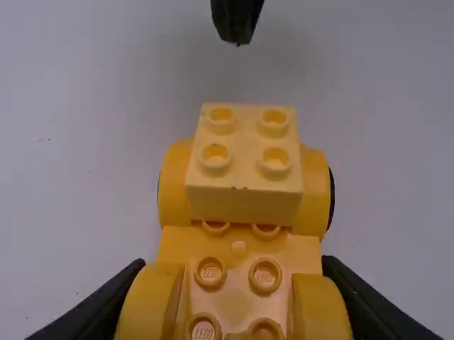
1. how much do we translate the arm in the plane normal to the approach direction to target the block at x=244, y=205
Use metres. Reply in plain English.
0.003 metres right and 0.030 metres up should do it.
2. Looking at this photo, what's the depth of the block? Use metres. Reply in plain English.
About 0.077 metres.
